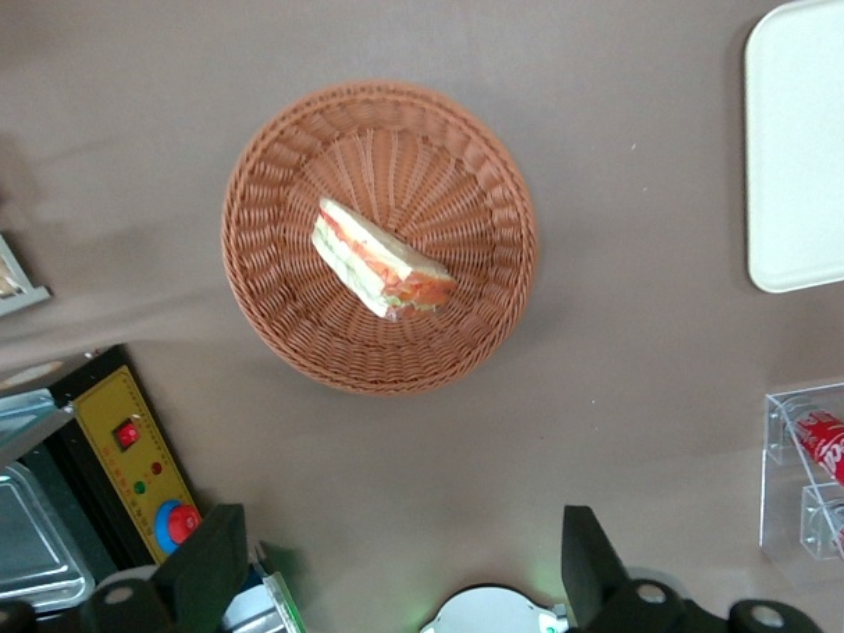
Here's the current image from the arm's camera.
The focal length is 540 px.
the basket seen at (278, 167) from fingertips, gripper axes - 5.7 inches to the left, 6.1 inches up, 14.6 inches forward
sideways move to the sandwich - 1.9 inches to the left
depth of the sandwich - 17.9 inches
